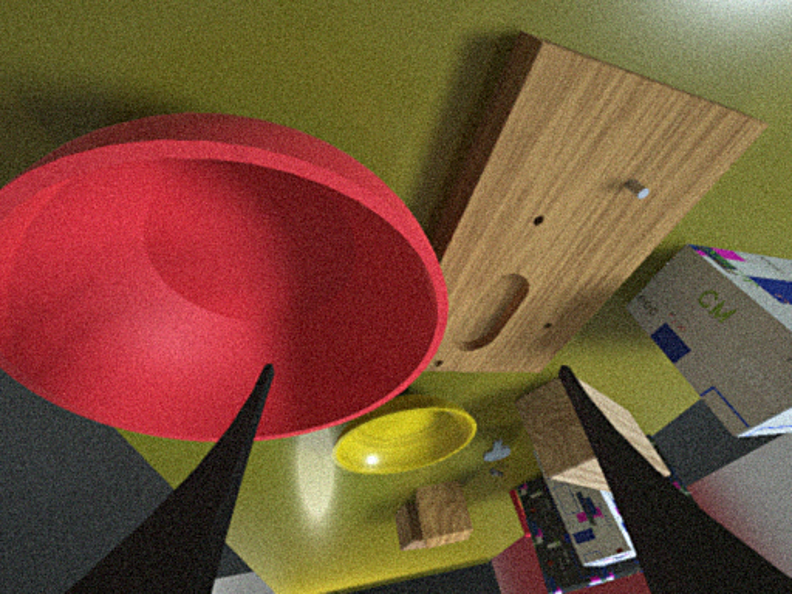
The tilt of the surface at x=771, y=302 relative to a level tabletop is 90°.
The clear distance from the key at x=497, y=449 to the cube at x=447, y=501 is 5.8 cm.
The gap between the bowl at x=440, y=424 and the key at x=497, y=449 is 8.0 cm.
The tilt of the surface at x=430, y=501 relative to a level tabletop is 90°.
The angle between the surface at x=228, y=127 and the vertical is 4°.
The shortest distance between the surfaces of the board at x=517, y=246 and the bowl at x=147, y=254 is 1.6 cm.
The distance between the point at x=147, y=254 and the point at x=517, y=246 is 14.8 cm.
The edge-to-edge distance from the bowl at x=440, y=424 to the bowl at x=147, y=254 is 6.3 cm.
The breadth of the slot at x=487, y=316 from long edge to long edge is 2.8 cm.
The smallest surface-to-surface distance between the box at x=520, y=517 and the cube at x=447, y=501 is 8.7 cm.
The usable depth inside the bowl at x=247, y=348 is 4.6 cm.
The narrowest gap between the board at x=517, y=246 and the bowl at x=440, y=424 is 2.7 cm.
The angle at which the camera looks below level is 43°.
